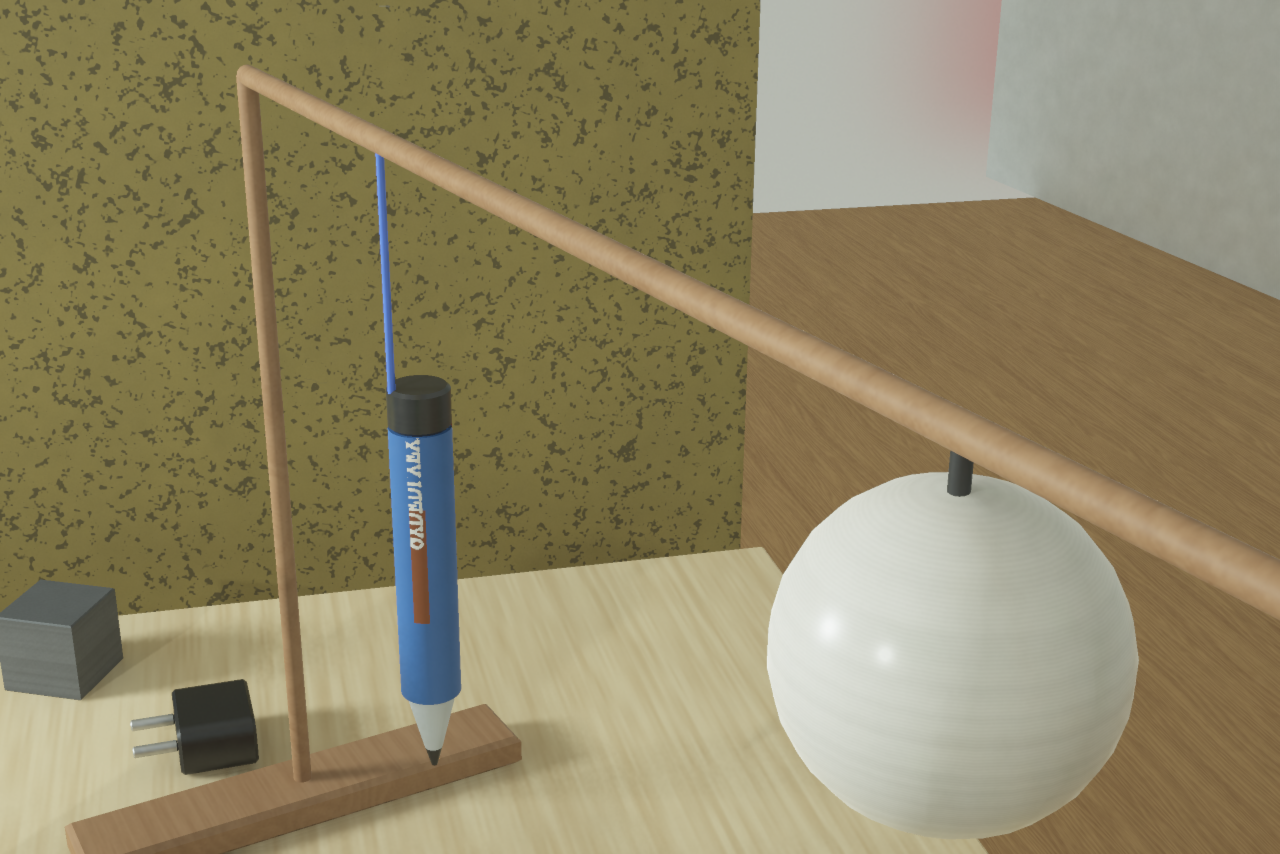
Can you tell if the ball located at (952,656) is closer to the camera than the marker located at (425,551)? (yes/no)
Yes.
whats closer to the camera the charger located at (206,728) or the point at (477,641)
The charger located at (206,728) is nearer the lens.
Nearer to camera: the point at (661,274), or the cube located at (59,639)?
The point at (661,274).
